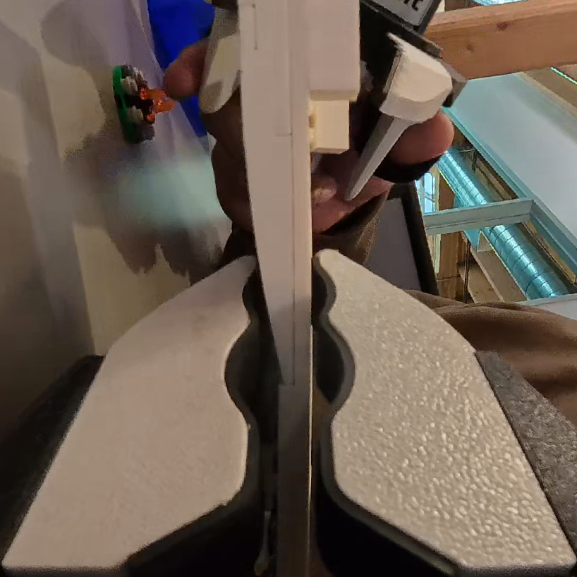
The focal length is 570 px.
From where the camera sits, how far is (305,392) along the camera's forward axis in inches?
4.60

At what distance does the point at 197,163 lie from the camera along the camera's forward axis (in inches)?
17.15

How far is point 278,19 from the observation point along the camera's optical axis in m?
0.103

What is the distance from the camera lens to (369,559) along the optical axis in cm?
6.9

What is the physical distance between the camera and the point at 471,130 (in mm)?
4290

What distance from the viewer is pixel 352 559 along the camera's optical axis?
71 mm

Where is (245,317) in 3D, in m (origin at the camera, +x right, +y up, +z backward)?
(-0.007, -0.006, -0.103)

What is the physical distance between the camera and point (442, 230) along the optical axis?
11.705 feet

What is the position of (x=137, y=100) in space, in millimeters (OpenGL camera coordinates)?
(-63, 79, -244)

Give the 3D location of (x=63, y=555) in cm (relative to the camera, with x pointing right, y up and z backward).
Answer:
(-2.5, -3.0, -6.4)

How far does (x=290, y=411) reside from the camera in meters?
0.117

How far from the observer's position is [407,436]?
7.9 cm
